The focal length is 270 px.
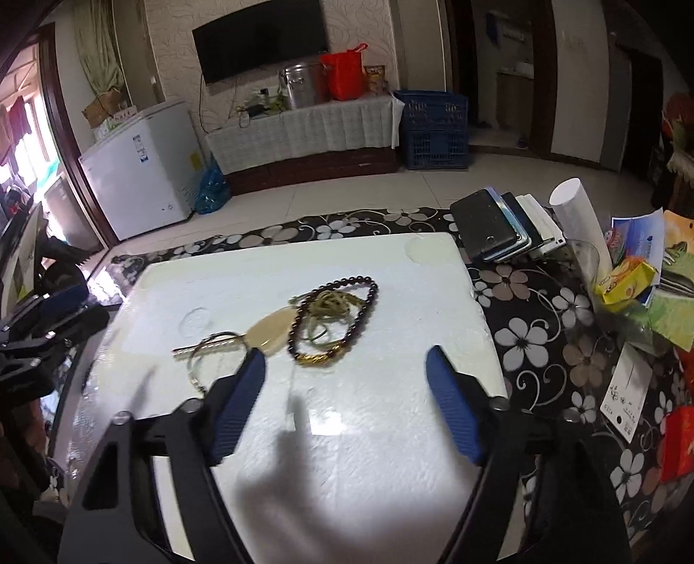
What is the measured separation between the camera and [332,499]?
9.7 cm

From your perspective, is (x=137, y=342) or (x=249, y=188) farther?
(x=249, y=188)

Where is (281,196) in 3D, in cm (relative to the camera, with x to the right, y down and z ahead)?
(-37.3, -53.3, 152.2)

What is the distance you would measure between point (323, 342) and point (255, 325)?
49mm

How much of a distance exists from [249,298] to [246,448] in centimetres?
11.4

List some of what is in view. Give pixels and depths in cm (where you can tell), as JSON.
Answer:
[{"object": "dark bead bracelet", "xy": [343, 313]}, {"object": "white board", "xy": [347, 434], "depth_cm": 12.1}]

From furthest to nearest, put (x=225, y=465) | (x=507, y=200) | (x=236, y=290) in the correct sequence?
1. (x=507, y=200)
2. (x=236, y=290)
3. (x=225, y=465)

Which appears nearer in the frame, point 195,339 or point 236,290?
point 195,339

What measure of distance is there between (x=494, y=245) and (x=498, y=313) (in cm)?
9.7

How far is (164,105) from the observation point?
44.71 inches

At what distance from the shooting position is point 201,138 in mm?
1607

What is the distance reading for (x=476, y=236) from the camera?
1.100ft

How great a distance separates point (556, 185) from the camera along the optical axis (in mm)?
1350

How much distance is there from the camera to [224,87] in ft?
4.573

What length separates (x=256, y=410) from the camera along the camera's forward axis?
13.5 cm

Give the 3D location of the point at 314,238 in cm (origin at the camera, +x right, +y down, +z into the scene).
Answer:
(-4.4, -7.3, 41.0)

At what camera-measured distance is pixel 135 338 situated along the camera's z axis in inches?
7.28

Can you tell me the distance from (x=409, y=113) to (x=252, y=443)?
165.1 centimetres
